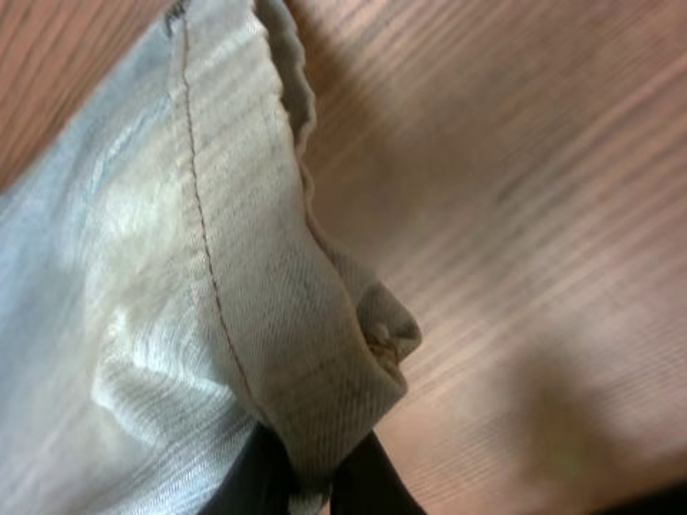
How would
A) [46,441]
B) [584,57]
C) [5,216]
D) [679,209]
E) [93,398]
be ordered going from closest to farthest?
1. [584,57]
2. [679,209]
3. [5,216]
4. [93,398]
5. [46,441]

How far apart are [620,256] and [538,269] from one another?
0.04 meters

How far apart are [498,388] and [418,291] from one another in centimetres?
7.6

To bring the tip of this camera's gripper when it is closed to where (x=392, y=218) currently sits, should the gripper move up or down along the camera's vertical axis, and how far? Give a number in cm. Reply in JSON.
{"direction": "up", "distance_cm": 5.4}

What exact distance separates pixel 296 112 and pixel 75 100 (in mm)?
117

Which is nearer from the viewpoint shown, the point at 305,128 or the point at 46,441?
the point at 305,128

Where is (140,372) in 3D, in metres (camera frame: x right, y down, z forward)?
(-0.125, 0.071, 0.278)

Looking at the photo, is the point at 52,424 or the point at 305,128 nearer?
the point at 305,128

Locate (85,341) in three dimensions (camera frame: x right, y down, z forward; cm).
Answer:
(-16.6, 5.4, 28.5)

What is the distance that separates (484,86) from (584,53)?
0.136 feet

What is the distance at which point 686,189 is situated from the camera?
21.9cm

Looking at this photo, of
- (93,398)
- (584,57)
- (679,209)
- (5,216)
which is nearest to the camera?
(584,57)

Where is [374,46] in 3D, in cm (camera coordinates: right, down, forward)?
(1.3, -9.4, 20.7)

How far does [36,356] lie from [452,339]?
0.894 feet

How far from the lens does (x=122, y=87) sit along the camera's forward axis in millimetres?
226

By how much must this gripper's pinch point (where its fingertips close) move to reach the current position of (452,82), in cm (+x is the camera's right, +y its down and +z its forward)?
(5.5, -11.3, 11.5)

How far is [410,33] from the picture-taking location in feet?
0.67

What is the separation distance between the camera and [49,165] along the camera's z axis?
0.25 metres

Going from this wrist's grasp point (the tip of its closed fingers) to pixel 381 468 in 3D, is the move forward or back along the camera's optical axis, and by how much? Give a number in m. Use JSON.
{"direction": "back", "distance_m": 0.031}

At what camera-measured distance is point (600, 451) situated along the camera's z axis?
280 millimetres

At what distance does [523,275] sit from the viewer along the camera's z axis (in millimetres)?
241

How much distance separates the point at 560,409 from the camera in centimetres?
27.1

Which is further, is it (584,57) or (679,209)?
(679,209)

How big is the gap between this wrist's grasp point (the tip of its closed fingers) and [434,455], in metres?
0.23

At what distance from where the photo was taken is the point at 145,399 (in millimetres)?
280

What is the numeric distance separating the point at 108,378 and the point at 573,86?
0.986 feet

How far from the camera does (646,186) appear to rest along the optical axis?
220mm
